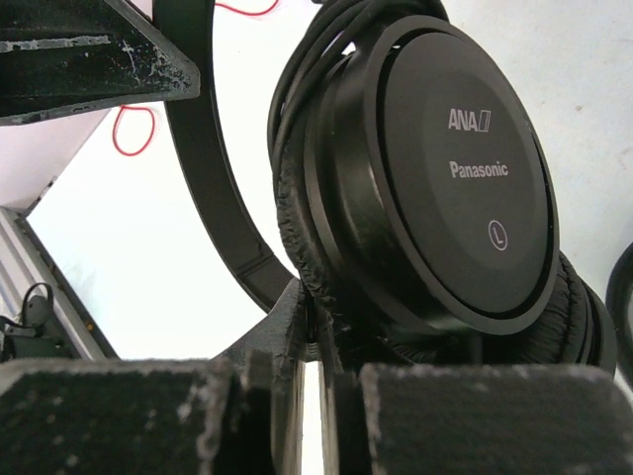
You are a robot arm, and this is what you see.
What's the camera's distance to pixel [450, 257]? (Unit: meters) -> 0.104m, roughly.
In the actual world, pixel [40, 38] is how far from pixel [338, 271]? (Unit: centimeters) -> Close to 12.0cm.
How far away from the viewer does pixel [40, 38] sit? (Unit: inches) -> Maybe 5.2in.
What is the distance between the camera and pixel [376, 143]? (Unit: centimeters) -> Around 10.0cm.
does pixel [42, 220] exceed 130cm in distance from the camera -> no
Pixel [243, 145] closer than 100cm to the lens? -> yes
